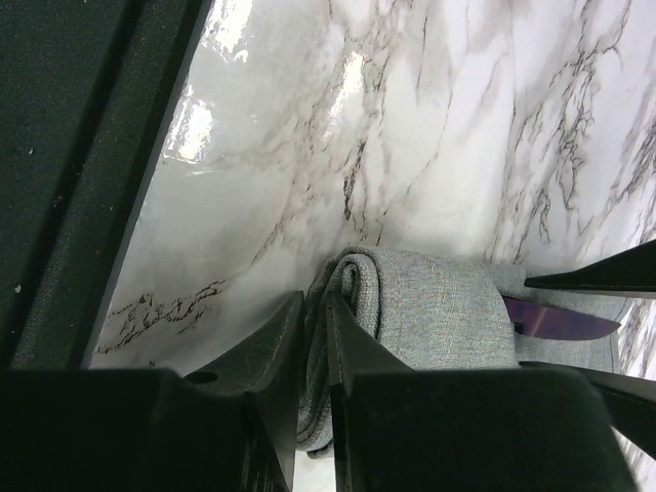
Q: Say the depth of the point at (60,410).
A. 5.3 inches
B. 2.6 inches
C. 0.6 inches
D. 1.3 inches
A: D. 1.3 inches
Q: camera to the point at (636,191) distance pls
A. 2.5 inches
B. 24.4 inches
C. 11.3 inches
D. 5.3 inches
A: C. 11.3 inches
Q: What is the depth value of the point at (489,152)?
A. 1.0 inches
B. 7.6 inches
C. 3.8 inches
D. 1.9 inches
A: B. 7.6 inches
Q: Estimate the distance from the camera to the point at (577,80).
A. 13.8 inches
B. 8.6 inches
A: B. 8.6 inches
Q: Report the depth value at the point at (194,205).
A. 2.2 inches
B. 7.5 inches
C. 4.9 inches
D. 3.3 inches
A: C. 4.9 inches
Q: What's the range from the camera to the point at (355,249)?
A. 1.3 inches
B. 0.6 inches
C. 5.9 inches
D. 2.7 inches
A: C. 5.9 inches
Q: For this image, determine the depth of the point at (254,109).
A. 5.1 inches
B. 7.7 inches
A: A. 5.1 inches
